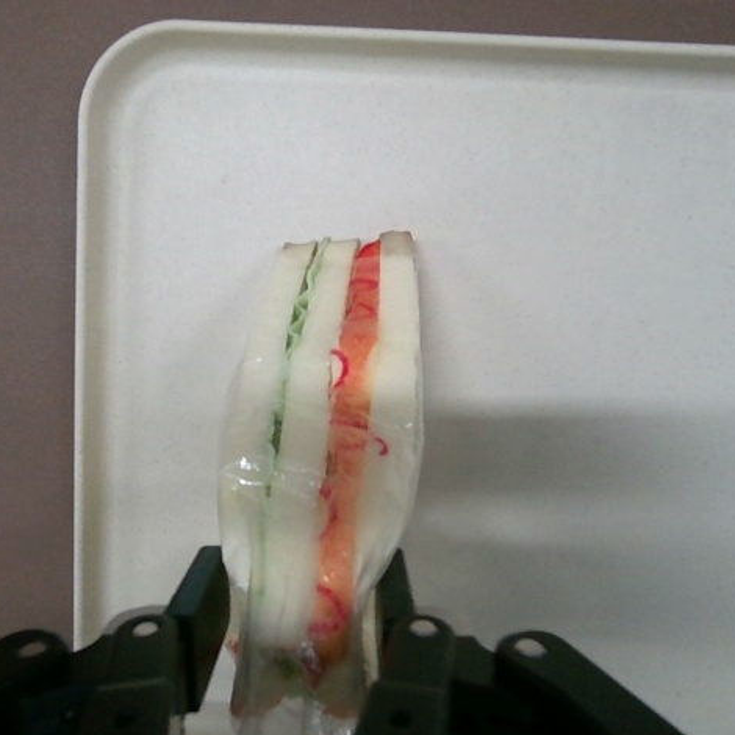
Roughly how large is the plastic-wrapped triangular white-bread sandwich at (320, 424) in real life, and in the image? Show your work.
Real span ≈ 13.1 cm
Opposite edges: (320, 243), (320, 701)
Apparent span = 701 - 243 = 458 px
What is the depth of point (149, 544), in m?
0.230
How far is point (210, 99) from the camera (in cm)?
21.0
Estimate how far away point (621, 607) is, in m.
0.224
